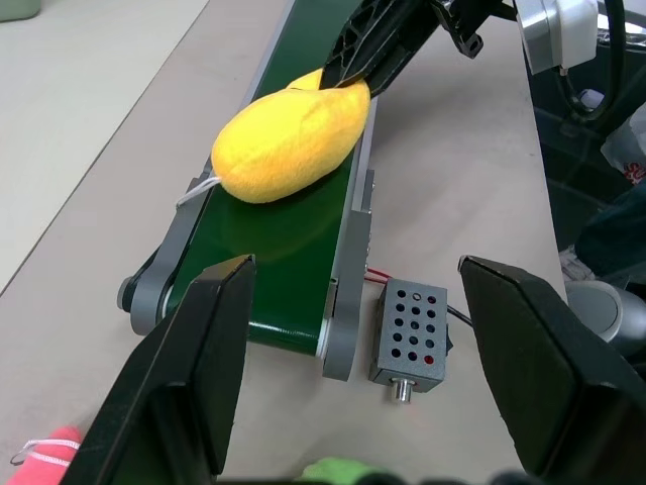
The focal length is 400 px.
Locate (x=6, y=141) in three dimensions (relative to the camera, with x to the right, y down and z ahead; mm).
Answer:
(-266, -86, 329)

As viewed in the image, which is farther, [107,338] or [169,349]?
[107,338]

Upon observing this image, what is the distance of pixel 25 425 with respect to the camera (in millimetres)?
219

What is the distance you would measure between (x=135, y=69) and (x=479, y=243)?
368mm

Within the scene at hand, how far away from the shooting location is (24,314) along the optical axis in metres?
0.253

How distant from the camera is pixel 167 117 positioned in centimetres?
36.2

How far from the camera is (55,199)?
30.2cm

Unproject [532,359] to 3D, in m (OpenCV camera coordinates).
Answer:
(0.037, 0.020, 0.070)

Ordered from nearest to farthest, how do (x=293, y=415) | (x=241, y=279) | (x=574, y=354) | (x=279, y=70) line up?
(x=574, y=354) < (x=241, y=279) < (x=293, y=415) < (x=279, y=70)

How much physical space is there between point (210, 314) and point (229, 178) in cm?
13.9

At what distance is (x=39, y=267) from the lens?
27.2 centimetres

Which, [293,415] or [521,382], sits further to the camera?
[293,415]

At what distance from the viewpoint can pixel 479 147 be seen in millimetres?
371

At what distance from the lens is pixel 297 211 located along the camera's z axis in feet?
0.761

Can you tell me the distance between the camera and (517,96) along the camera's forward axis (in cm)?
42.1

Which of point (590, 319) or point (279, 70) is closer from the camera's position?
point (279, 70)

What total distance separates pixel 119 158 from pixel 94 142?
0.030 metres

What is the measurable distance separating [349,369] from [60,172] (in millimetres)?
284

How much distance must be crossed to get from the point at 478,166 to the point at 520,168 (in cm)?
4.0

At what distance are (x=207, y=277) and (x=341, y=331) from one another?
0.387 feet

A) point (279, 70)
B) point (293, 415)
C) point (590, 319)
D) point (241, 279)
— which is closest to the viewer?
point (241, 279)

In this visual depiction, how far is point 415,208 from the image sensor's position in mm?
321

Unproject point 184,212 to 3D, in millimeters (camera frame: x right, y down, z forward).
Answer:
(-77, -18, 221)
